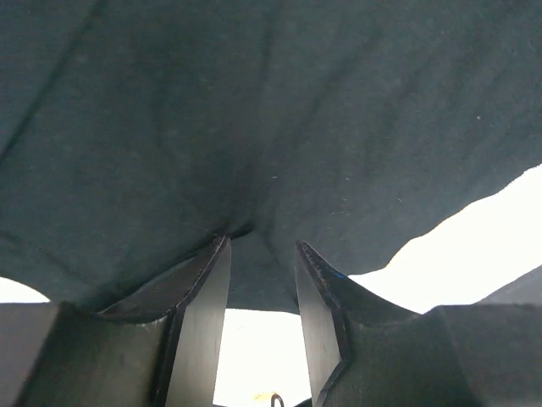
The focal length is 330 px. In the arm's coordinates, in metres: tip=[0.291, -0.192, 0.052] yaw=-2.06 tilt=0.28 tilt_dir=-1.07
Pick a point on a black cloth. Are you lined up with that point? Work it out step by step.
Black cloth: pixel (340, 126)
Where the gripper would land: (251, 200)
Offset right in the image ~ 0.042 m
Offset up in the image ~ 0.040 m
Image right, in the arm's axes = (cos(yaw), sin(yaw)) = (cos(-2.06), sin(-2.06)) = (-0.470, -0.883)
Image up, in the arm's axes = (-sin(yaw), cos(yaw)) = (0.883, -0.470)
Move = offset right * image right + offset up * image up = 0.042 * (-0.470, -0.883) + 0.040 * (0.883, -0.470) = (0.016, -0.056) m
New position = tip + move = (0.291, -0.192) + (0.016, -0.056) = (0.307, -0.248) m
Distance to move = sqrt(0.016**2 + (-0.056)**2) = 0.058 m
Lined up (within 0.02 m)? 0.058 >= 0.02, so no
